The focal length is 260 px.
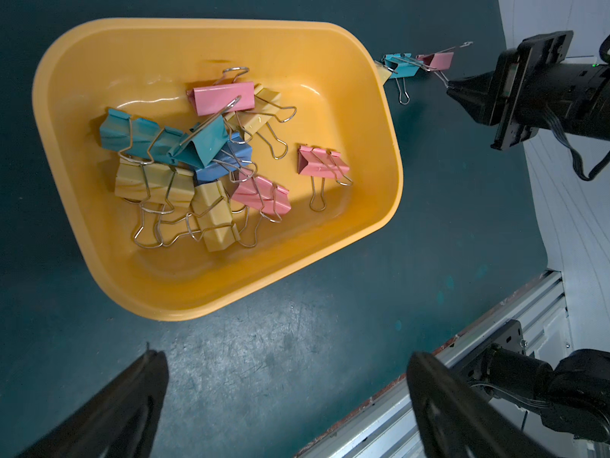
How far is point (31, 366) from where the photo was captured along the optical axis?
15.4 cm

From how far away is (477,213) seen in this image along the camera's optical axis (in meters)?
0.411

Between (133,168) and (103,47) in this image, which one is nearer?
(103,47)

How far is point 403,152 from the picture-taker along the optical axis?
33.3 centimetres

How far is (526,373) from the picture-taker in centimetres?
34.9

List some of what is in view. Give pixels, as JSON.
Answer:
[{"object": "yellow-orange storage box", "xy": [164, 286]}]

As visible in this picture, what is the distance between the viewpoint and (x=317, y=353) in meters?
0.260

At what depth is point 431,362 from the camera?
3.39 inches

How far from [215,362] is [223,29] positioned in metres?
0.231

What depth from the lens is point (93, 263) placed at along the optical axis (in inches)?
4.83

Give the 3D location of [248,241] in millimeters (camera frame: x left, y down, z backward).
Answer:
(51, 10, -222)

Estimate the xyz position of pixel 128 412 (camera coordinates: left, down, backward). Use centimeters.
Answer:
(5.2, 5.0, -7.2)

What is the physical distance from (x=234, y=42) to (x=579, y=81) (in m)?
0.300

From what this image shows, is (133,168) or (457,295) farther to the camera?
(457,295)

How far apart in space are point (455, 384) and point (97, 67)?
22.2cm

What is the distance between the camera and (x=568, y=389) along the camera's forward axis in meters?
0.307

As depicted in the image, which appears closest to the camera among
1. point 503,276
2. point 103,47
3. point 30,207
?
point 103,47

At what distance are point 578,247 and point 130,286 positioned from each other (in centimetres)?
69.7
